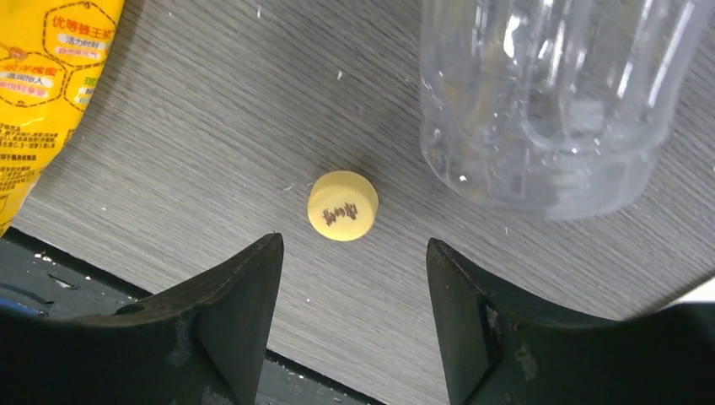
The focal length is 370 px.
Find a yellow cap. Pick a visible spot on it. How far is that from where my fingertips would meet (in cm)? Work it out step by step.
Where the fingertips would meet: pixel (351, 245), depth ≈ 14.9 cm
Yellow cap: pixel (343, 194), depth ≈ 15.0 cm
Ahead = object depth - fingertip depth = 15.0 - 14.9 = 0.1 cm
Right of the fingertips ≈ -0.3 cm
Down from the fingertips ≈ -2.1 cm
Straight-line distance = √(ahead² + right² + down²) = √(0.1² + (-0.3)² + (-2.1)²) = 2.1 cm
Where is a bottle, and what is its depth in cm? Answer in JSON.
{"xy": [552, 73], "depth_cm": 7.6}
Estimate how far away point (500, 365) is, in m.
0.071
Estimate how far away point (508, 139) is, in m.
0.085
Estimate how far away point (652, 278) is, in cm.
17.1
